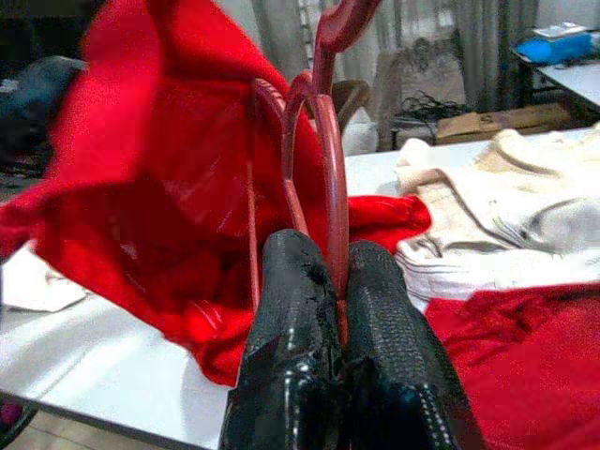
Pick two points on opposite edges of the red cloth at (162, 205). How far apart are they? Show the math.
Real size ≈ 15.9 cm
Opposite edges: (114, 302), (246, 37)
Size in pixels = √((246 − 114)² + (302 − 37)²) = 296 px
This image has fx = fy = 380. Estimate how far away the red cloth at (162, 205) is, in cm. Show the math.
Depth = focal length × real size ÷ size in pixels = 380 × 15.9 ÷ 296 = 20.4 cm
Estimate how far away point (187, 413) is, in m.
0.306
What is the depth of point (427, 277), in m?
0.345
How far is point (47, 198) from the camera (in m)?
0.164
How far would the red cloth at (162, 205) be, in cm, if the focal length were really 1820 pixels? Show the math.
Depth = focal length × real size ÷ size in pixels = 1820 × 15.9 ÷ 296 = 97.8 cm
